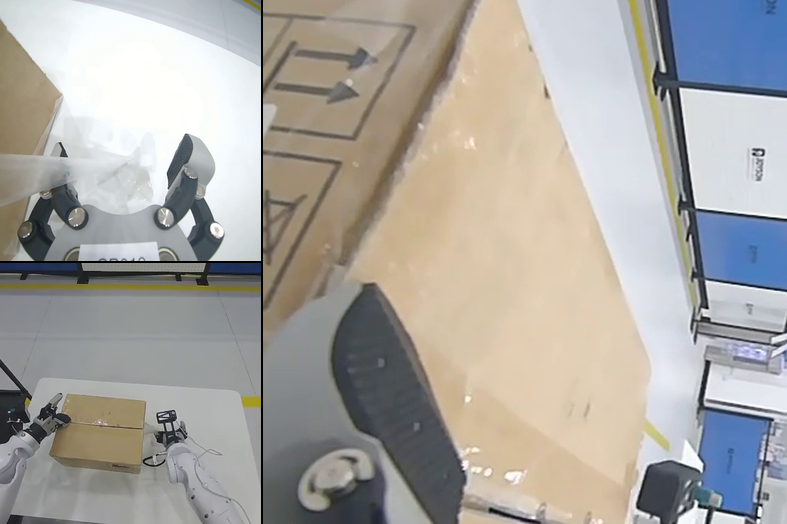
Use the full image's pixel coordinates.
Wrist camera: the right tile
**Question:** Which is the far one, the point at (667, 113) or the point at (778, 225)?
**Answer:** The point at (778, 225)

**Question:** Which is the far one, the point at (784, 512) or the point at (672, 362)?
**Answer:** The point at (784, 512)

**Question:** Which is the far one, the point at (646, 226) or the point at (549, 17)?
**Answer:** The point at (646, 226)

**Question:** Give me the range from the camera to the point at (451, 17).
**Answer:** About 0.15 m

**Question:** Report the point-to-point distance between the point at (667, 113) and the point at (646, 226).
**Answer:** About 0.69 m

